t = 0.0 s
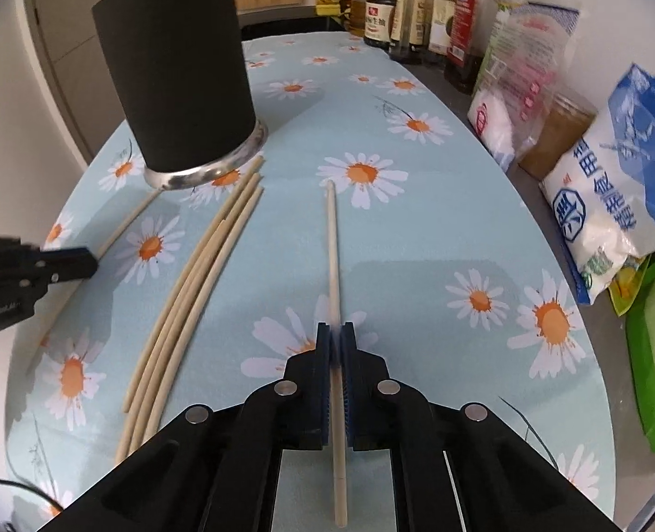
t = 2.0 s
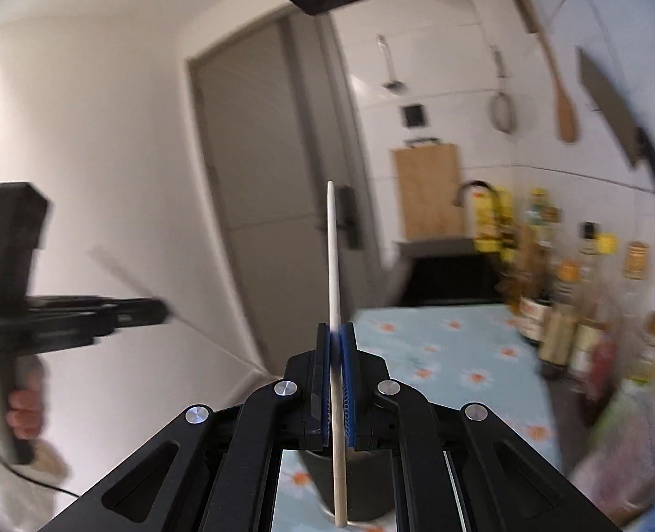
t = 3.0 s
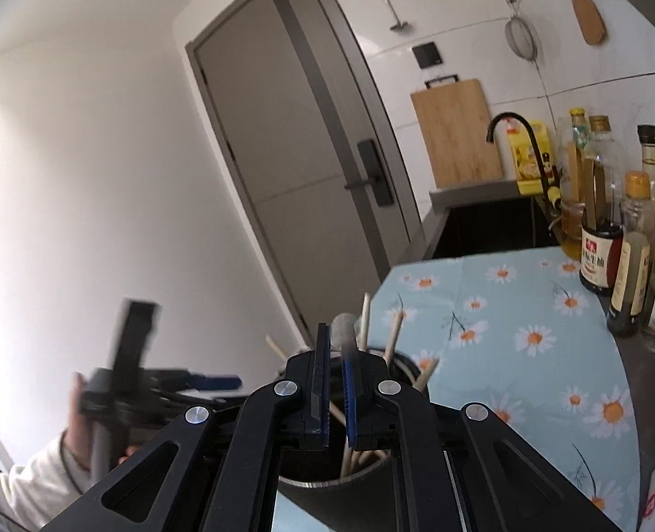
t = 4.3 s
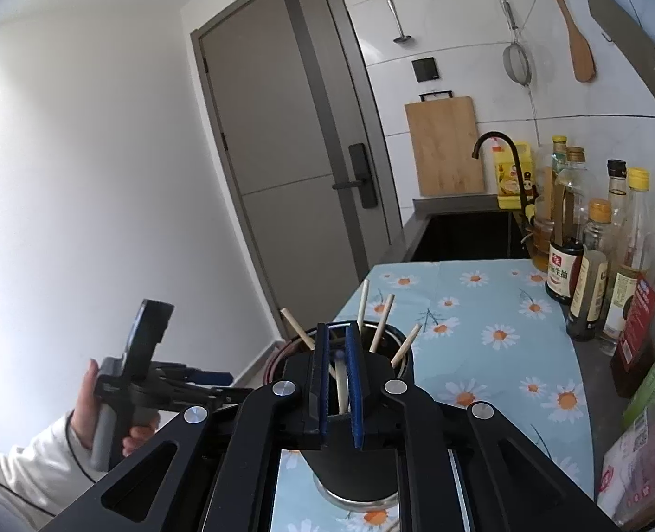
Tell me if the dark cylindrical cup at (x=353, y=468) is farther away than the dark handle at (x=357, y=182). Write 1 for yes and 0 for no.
0
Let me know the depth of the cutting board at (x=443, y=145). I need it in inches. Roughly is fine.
approx. 36 inches
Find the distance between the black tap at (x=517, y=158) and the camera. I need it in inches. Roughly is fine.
approx. 27 inches
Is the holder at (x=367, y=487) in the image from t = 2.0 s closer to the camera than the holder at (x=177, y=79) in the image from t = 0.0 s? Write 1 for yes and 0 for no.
0
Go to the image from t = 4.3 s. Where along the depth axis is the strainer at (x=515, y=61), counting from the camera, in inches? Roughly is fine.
approx. 22 inches
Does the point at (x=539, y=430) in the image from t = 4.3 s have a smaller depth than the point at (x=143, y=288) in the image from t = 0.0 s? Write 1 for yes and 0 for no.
0
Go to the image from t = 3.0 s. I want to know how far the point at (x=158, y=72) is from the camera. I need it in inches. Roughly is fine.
approx. 44 inches
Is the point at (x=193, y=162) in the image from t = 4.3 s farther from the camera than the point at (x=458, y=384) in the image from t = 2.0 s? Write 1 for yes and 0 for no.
1
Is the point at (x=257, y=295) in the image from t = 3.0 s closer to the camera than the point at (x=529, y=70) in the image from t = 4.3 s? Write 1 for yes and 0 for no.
0
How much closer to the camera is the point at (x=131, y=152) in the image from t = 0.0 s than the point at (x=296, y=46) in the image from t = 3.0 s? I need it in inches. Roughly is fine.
28 inches
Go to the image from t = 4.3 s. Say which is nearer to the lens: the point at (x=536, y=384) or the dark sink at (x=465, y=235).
the point at (x=536, y=384)
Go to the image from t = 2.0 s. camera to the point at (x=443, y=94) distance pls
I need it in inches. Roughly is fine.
approx. 34 inches
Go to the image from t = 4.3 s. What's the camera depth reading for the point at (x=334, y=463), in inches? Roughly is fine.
approx. 7 inches
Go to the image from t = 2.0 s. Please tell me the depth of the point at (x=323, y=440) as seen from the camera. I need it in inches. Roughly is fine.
approx. 3 inches
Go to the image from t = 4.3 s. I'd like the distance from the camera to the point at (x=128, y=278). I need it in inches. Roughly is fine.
approx. 43 inches
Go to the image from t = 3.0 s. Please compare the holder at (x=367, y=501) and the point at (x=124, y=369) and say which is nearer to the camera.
the holder at (x=367, y=501)
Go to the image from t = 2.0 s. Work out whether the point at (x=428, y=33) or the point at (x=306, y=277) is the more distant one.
the point at (x=306, y=277)
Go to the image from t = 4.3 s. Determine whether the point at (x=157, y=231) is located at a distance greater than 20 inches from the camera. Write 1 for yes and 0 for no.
1
